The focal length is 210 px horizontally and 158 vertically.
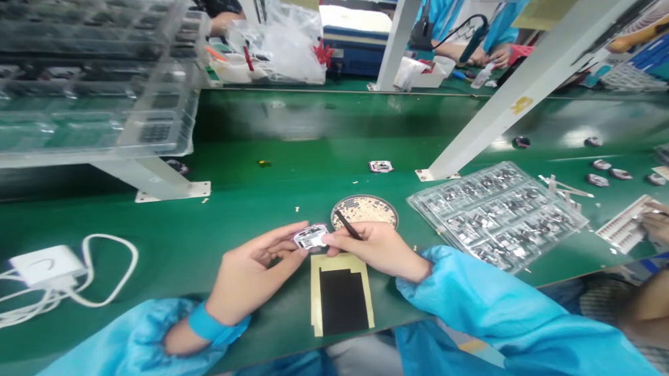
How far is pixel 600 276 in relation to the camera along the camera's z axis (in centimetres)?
50.6

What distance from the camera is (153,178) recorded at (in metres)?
0.32

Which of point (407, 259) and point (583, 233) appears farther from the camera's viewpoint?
point (583, 233)

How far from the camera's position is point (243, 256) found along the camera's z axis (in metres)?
0.23

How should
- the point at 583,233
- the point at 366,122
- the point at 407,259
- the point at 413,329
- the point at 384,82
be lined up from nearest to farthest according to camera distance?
the point at 407,259 < the point at 413,329 < the point at 583,233 < the point at 384,82 < the point at 366,122

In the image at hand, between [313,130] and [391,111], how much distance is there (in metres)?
0.30

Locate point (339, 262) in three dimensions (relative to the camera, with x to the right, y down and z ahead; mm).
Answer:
(9, 150, 308)

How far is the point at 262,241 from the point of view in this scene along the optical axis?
247mm

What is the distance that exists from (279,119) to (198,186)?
43.4 cm

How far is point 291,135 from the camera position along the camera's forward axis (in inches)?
29.97

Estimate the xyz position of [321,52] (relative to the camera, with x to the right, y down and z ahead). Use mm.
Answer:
(-28, -477, 593)

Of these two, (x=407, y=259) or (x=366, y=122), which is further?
(x=366, y=122)

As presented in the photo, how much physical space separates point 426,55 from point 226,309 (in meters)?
0.95

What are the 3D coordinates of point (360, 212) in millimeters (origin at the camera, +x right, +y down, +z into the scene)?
(48, 59, 361)

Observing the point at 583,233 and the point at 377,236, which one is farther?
the point at 583,233

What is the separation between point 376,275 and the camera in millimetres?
313

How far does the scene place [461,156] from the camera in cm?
34.4

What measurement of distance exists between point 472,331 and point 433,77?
82.6 centimetres

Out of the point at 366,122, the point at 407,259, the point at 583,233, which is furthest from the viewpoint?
the point at 366,122

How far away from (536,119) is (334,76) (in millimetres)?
1114

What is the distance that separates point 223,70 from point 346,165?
1.461 feet

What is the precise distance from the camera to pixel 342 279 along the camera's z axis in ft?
0.97

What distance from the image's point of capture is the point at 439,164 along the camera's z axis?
0.39 meters
